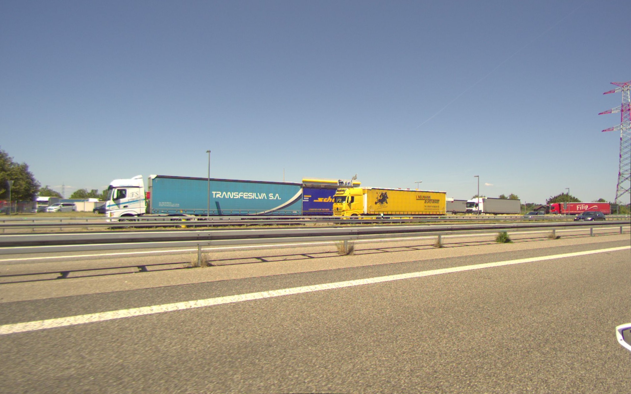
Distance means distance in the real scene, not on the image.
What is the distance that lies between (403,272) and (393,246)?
3953 millimetres

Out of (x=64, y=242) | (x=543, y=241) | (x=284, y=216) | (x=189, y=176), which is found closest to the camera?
(x=64, y=242)

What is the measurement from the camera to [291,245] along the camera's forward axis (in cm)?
1051

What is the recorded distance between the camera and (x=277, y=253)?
8829mm

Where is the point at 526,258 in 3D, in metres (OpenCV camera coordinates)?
(5.51, 1.52, 8.55)

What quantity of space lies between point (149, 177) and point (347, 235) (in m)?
22.1

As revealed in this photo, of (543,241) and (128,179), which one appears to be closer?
(543,241)

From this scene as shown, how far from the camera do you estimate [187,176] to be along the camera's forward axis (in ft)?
88.7

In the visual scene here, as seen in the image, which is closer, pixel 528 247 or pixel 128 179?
pixel 528 247

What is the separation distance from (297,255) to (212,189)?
70.8 feet

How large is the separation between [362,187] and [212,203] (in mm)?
16535

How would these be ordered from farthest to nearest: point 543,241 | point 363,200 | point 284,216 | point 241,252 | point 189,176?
point 363,200
point 284,216
point 189,176
point 543,241
point 241,252

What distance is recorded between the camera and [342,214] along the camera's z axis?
3152 cm

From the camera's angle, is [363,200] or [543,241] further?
[363,200]

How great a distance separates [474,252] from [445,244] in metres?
1.75

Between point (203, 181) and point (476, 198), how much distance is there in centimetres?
6134

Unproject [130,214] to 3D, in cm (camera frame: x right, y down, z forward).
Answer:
(-1297, 103, 2243)

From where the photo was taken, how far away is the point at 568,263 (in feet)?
26.2

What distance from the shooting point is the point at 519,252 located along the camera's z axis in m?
9.59

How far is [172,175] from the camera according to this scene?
86.9ft

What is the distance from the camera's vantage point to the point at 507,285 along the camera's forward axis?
19.3ft

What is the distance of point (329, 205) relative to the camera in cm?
4004

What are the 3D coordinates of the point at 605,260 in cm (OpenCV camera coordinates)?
(768, 158, 863)
